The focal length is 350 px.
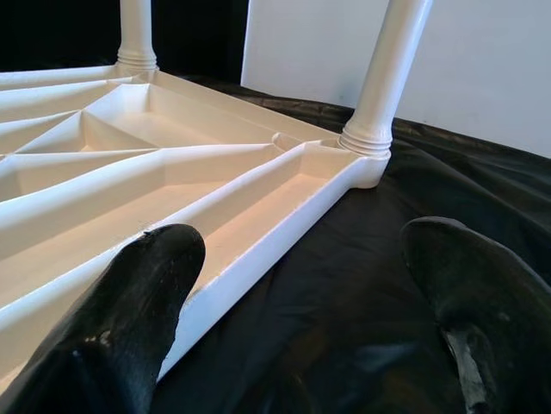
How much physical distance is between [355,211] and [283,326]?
14.5cm

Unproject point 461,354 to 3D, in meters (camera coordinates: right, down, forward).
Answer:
(0.040, 0.033, 0.075)

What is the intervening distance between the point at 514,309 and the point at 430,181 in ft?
1.030

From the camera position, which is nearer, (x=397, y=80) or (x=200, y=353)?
(x=200, y=353)

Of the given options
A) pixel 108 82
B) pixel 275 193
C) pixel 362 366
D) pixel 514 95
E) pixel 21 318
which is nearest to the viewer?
pixel 21 318

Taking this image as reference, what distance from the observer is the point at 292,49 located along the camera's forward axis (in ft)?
1.970

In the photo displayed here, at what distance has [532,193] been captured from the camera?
1.249ft

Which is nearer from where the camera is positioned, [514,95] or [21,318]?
[21,318]

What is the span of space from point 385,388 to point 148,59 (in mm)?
458

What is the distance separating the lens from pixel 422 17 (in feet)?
0.942

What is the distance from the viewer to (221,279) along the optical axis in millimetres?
164

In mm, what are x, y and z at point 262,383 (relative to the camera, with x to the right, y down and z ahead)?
(-6, 81, 156)

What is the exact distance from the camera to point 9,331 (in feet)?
0.421

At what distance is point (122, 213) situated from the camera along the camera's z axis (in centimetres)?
23.6

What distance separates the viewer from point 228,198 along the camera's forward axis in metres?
0.246

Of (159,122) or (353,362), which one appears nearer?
(353,362)

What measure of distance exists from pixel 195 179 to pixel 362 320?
16.8 cm

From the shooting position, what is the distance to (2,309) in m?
0.125

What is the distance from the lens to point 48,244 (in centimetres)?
20.1

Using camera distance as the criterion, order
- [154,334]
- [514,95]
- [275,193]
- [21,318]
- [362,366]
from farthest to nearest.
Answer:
[514,95] > [275,193] > [362,366] > [21,318] > [154,334]

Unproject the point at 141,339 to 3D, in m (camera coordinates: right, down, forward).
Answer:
(-0.025, 0.026, 0.065)

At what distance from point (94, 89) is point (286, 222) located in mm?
292
